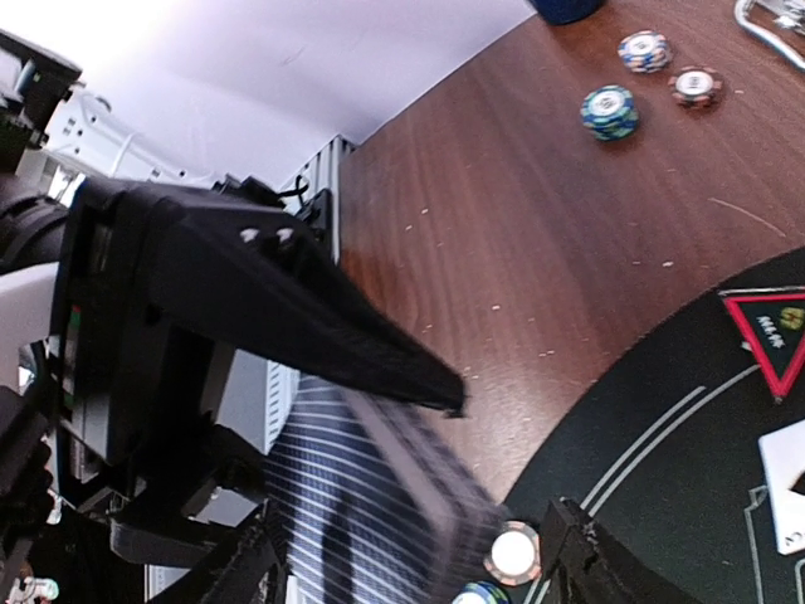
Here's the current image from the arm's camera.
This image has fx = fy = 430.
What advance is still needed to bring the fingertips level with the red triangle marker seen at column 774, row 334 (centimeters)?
8.2 centimeters.

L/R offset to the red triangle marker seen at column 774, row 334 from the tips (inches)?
Right 7.4 inches.

